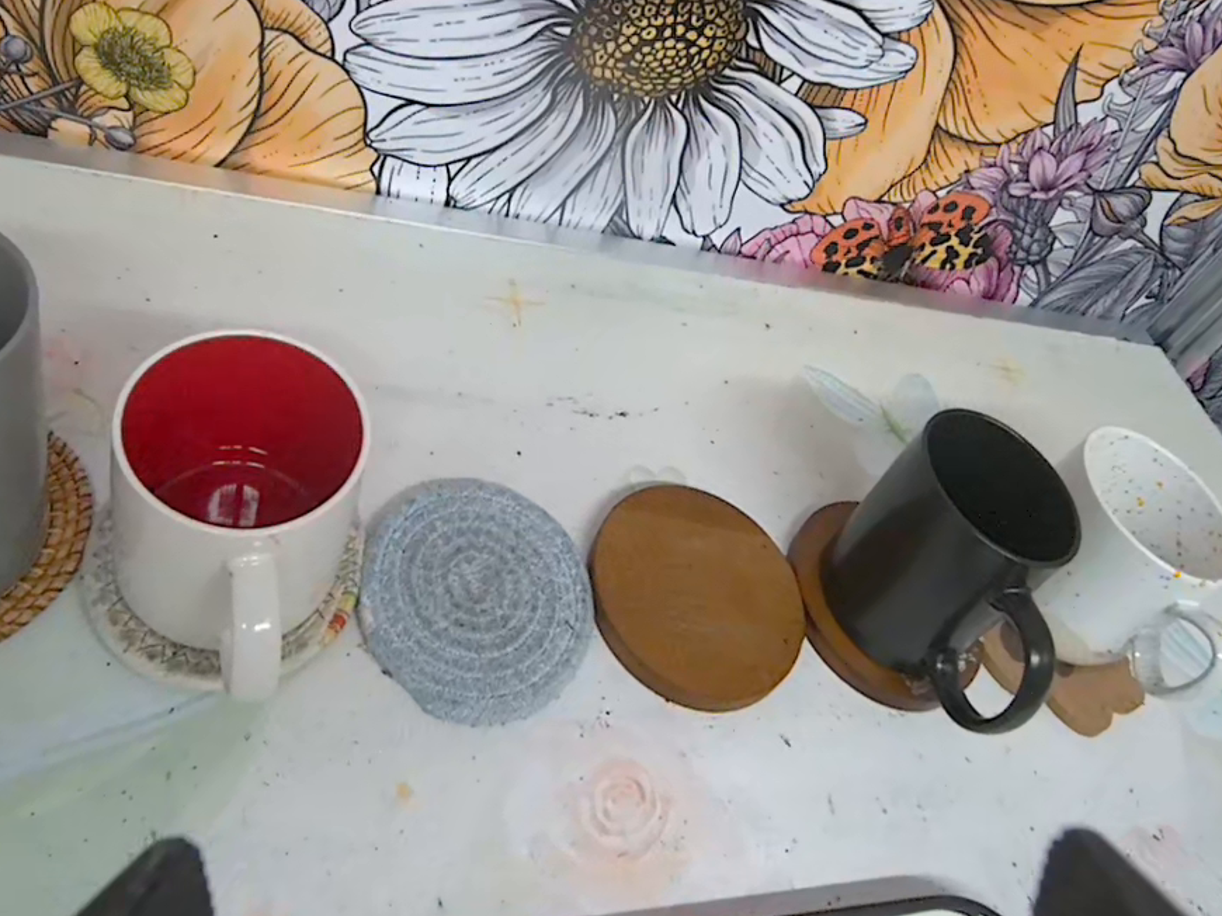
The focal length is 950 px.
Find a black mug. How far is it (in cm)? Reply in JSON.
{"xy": [948, 544], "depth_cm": 41.1}
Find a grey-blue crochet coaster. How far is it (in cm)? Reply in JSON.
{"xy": [478, 600], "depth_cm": 41.2}
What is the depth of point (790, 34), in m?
0.575
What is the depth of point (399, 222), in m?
0.561
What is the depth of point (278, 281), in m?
0.498
